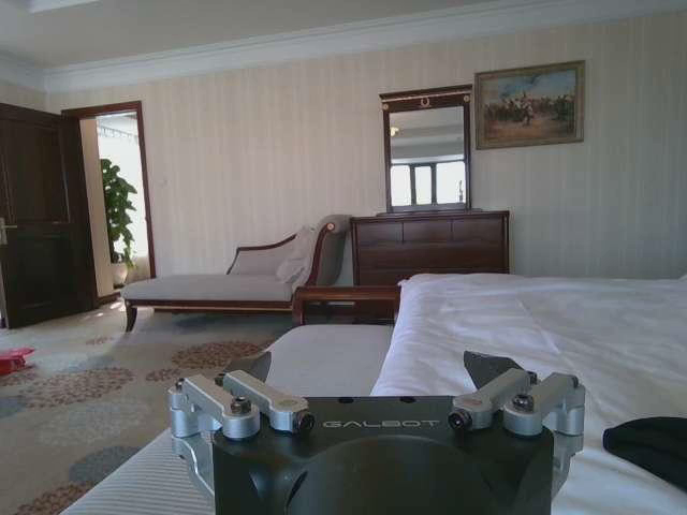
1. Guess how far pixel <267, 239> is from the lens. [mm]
3930mm
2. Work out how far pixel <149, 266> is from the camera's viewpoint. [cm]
424.4cm
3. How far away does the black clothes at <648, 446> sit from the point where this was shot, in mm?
405mm
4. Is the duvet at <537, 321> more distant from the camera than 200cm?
no
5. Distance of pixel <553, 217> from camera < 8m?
yes
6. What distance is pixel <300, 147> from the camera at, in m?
3.761m
